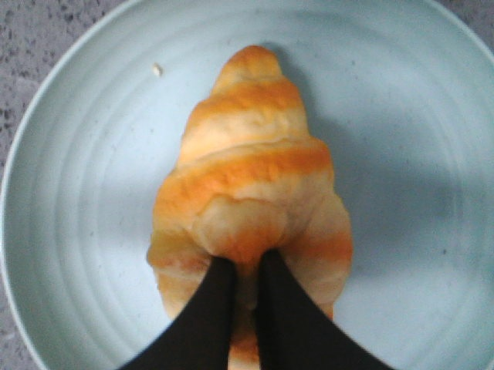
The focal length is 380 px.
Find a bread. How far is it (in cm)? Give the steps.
Position in the image: (248, 190)
Endpoints: (148, 260), (332, 167)
Span in pixels = sqrt((332 - 148)^2 + (260 - 167)^2) = 206 px
True span ≈ 6.7 cm
Distance = focal length * true span / span in pixels = 380 * 6.7 / 206 = 12.4 cm
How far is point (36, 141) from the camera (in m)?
0.131
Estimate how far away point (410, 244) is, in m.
0.169
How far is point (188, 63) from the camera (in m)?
0.149
